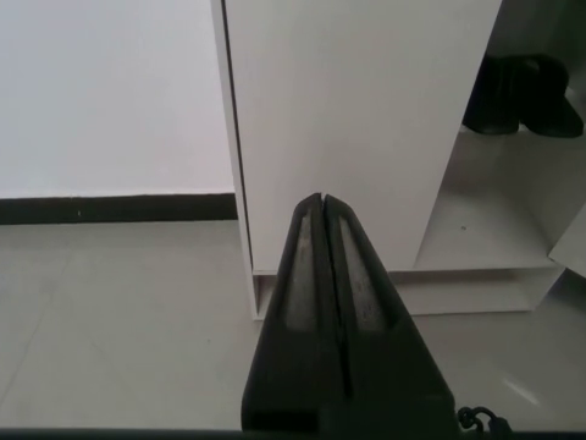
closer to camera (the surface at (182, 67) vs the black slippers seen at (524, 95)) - The black slippers seen at (524, 95)
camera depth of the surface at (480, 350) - 657 mm
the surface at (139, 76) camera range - 641 mm
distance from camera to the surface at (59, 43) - 605 mm
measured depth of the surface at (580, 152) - 561 mm
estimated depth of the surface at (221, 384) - 609 mm
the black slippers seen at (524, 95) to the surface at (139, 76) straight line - 569 mm
